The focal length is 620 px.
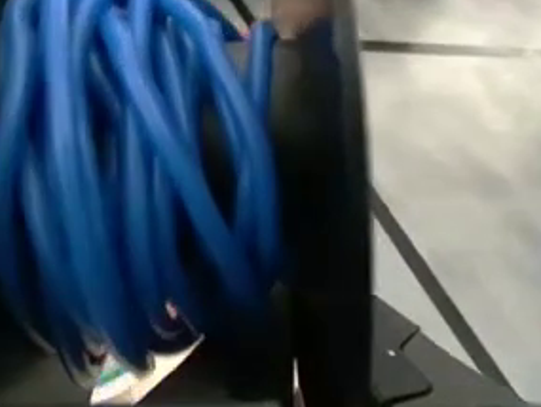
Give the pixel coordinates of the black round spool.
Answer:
(321,143)

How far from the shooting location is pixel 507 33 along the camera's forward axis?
319.0 cm

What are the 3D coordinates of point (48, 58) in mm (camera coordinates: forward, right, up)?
(75, -28, 18)

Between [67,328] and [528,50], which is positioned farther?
[528,50]

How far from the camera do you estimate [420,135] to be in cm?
214.1

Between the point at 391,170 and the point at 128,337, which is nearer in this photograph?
the point at 128,337

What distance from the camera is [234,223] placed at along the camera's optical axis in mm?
80

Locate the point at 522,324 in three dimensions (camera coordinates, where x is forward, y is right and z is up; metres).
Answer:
(1.759, 0.700, -0.334)

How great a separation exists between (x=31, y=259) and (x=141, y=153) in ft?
0.065

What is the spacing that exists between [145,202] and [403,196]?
6.044 ft

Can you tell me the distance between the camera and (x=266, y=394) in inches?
2.35

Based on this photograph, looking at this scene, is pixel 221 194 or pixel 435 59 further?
pixel 435 59

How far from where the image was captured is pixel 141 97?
7.4 cm

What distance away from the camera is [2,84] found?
7.5 cm

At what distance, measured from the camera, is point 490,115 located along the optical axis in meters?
2.496

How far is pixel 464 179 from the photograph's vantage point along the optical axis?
208.8cm

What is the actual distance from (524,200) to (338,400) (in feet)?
7.502

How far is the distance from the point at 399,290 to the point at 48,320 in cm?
158.8
